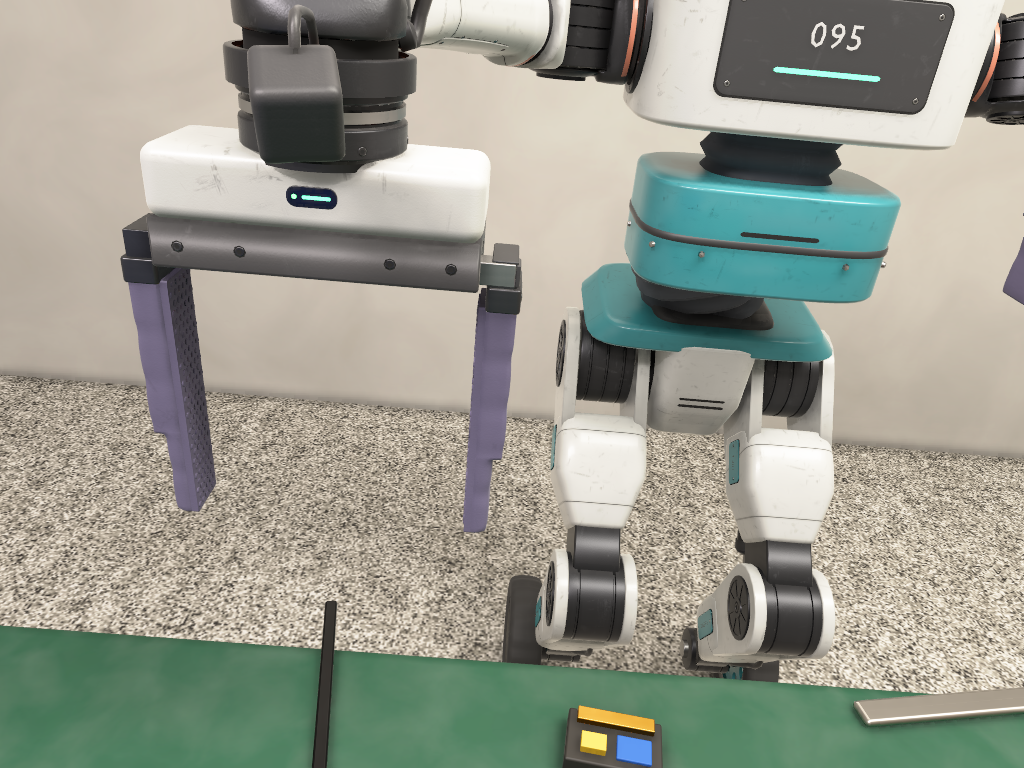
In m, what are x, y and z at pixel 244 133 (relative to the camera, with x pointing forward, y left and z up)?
(0.275, 0.098, 0.092)

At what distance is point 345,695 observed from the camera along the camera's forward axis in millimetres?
455

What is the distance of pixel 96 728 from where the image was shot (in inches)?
16.59

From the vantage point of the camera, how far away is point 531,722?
450 millimetres

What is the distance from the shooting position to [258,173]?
277mm

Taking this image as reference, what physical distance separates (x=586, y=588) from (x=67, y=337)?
1.803 meters

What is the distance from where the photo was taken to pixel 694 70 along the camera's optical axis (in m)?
0.706

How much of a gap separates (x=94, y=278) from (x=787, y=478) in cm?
185.3

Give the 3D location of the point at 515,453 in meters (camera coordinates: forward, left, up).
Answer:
(2.029, -0.009, -0.188)

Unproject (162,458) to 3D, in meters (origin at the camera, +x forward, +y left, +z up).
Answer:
(1.870, 0.871, -0.186)

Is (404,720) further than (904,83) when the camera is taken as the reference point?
No

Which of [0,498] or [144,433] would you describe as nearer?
[0,498]

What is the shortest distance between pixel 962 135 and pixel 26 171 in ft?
7.607

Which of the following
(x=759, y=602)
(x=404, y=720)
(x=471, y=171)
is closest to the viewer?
(x=471, y=171)

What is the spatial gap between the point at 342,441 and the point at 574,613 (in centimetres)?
118.1

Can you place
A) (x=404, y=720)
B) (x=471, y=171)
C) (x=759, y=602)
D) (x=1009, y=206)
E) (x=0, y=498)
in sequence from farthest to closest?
(x=1009, y=206) → (x=0, y=498) → (x=759, y=602) → (x=404, y=720) → (x=471, y=171)

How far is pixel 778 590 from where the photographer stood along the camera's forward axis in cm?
98.5

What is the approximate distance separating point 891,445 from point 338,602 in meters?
1.667

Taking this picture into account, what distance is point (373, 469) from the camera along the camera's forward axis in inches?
75.05

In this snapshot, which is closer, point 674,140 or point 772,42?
point 772,42

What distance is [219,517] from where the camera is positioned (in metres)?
1.690

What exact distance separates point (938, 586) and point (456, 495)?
1124 millimetres

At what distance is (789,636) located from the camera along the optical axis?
3.196ft
